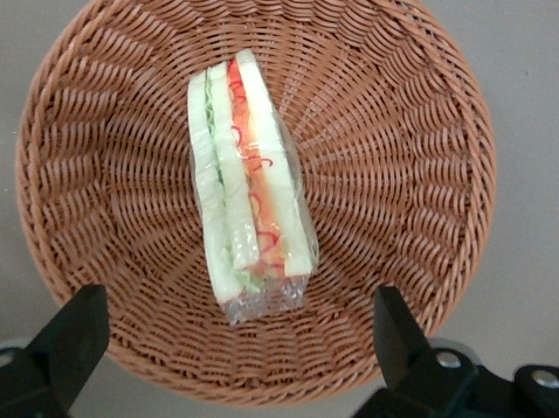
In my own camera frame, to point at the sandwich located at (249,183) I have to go up.
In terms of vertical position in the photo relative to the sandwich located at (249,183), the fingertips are further down.
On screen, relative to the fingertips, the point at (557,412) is lower.
